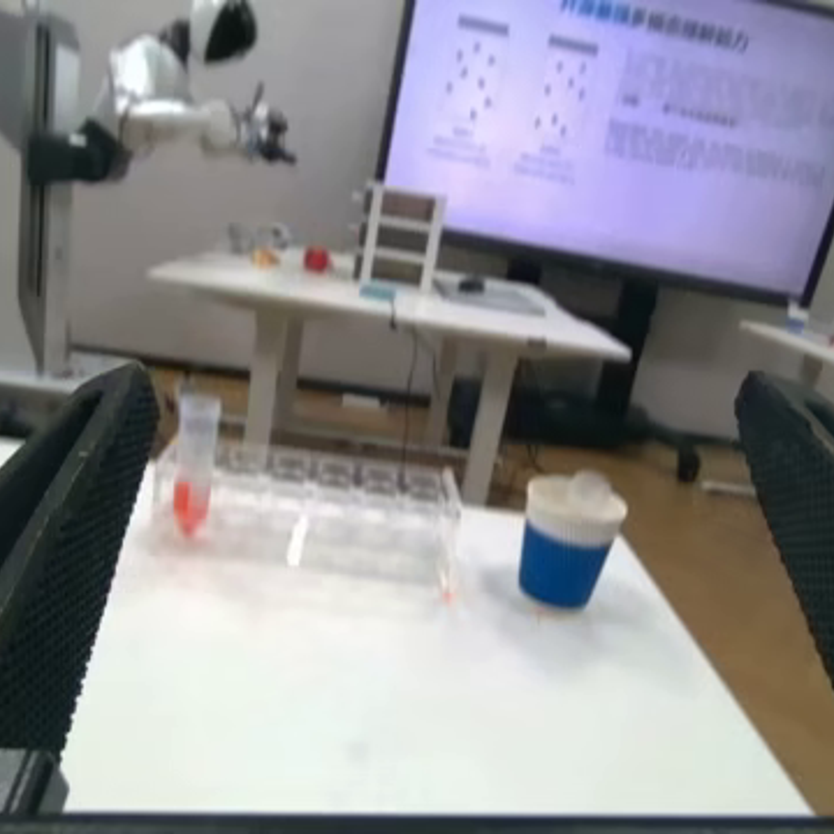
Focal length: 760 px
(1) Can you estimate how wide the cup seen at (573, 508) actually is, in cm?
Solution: 6.6 centimeters, roughly.
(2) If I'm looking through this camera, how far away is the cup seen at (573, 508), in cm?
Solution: 61.9 centimeters.
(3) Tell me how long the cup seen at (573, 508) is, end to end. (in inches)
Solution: That's around 4.3 inches.
